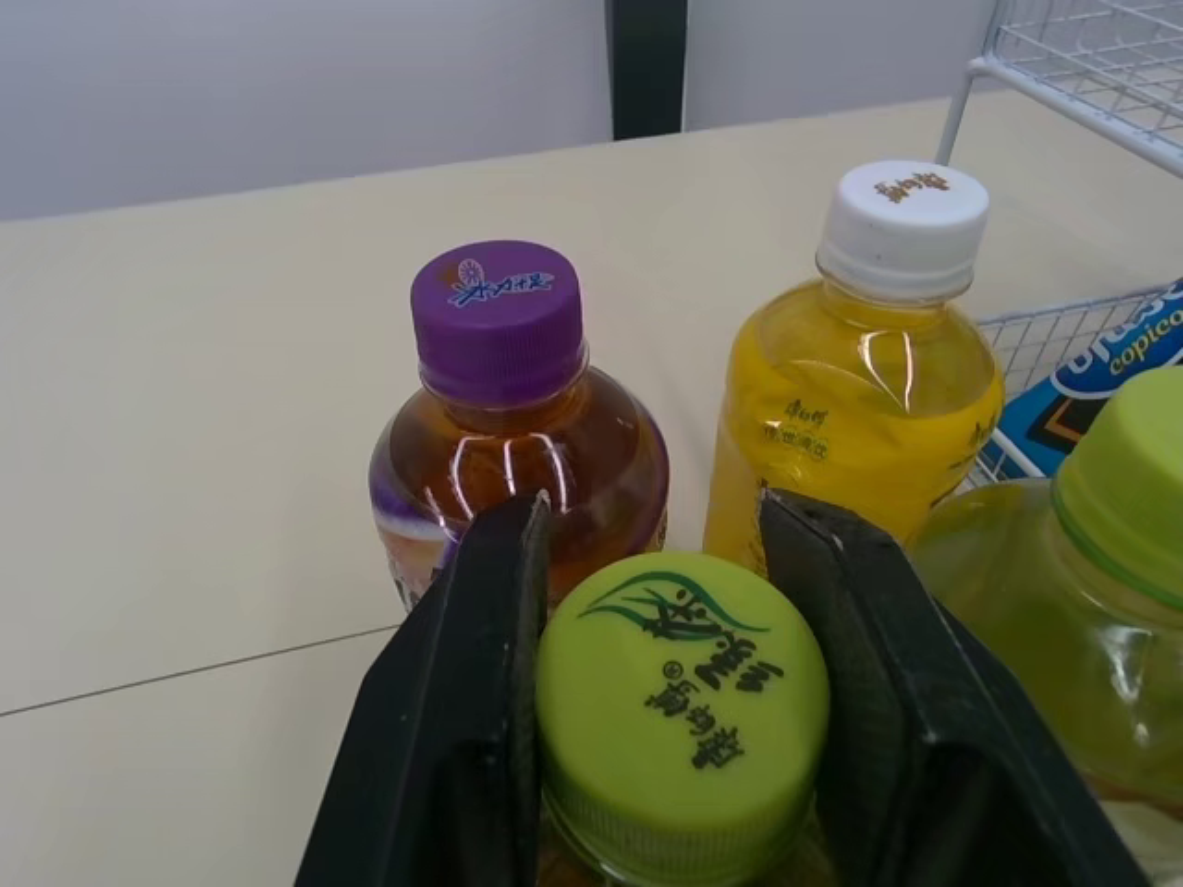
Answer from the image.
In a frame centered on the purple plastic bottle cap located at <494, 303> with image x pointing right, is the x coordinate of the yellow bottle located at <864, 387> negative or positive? Positive
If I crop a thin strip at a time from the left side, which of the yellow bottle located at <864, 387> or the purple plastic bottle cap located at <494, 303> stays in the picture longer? The yellow bottle
